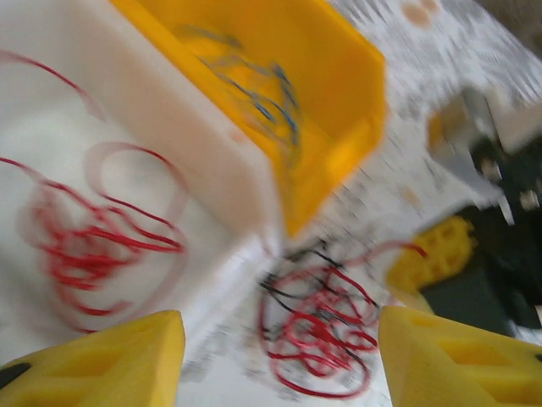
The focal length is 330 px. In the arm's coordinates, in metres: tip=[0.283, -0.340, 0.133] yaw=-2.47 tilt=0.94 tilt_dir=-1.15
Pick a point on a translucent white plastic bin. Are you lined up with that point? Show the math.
Translucent white plastic bin: pixel (153, 108)
Going straight down, the gripper lands at: (218, 344)
Gap right in the picture ~ -0.051 m
Gap up in the picture ~ 0.114 m
Picture right, in the arm's axes = (cos(yaw), sin(yaw)) = (cos(-2.47), sin(-2.47)) = (-0.783, -0.622)
Picture up, in the arm's axes = (-sin(yaw), cos(yaw)) = (0.622, -0.783)
Move = gap right * picture right + gap up * picture up = -0.051 * (-0.783, -0.622) + 0.114 * (0.622, -0.783) = (0.111, -0.058) m
Goal = tip + move = (0.283, -0.340) + (0.111, -0.058) = (0.394, -0.398) m
Length of the move = sqrt(0.111**2 + (-0.058)**2) = 0.125 m
Lined up (within 0.02 m)? 0.125 >= 0.02, so no
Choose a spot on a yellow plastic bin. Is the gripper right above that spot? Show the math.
Yellow plastic bin: pixel (332, 67)
Going straight down, the gripper lands at: (218, 344)
Gap right in the picture ~ 0.060 m
Gap up in the picture ~ 0.180 m
Picture right, in the arm's axes = (cos(yaw), sin(yaw)) = (cos(-2.47), sin(-2.47)) = (-0.783, -0.622)
Picture up, in the arm's axes = (-sin(yaw), cos(yaw)) = (0.622, -0.783)
Move = gap right * picture right + gap up * picture up = 0.060 * (-0.783, -0.622) + 0.180 * (0.622, -0.783) = (0.065, -0.178) m
Goal = tip + move = (0.283, -0.340) + (0.065, -0.178) = (0.348, -0.518) m
Length of the move = sqrt(0.065**2 + (-0.178)**2) = 0.189 m
Lined up (within 0.02 m)? 0.189 >= 0.02, so no
